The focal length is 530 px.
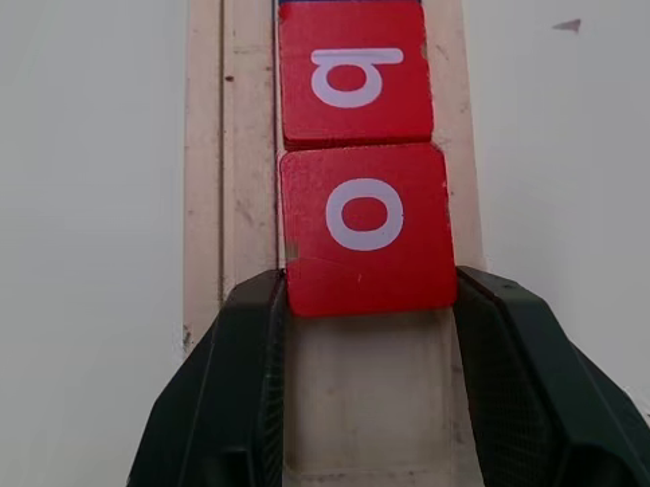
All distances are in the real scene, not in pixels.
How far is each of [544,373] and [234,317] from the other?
42mm

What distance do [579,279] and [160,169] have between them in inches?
3.87

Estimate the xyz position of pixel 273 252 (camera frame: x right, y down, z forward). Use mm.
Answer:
(-11, 2, 112)

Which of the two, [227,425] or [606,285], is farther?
[606,285]

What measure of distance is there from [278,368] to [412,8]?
71 millimetres

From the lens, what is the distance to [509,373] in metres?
0.071

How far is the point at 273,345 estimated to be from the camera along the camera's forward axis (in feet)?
0.236

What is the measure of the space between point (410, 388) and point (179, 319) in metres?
0.051

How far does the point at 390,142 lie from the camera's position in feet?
0.317

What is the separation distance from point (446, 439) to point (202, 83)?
0.298 ft

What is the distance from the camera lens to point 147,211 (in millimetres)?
119

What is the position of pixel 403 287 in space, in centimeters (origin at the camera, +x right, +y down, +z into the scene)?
(1.3, 0.7, 8.9)

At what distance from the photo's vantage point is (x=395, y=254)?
0.090 metres

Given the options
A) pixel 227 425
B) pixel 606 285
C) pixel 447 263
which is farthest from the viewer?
pixel 606 285

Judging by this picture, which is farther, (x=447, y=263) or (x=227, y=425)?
(x=447, y=263)

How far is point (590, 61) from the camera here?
0.129 metres

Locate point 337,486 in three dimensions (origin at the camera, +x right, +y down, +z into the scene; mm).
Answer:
(2, 48, 104)

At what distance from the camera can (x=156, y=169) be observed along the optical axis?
120 millimetres

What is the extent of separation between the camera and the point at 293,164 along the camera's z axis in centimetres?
9.3

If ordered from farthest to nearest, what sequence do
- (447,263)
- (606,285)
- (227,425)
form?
(606,285), (447,263), (227,425)

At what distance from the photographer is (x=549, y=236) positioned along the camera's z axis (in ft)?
0.395

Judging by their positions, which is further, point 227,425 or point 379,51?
point 379,51

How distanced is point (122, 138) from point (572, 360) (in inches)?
4.06
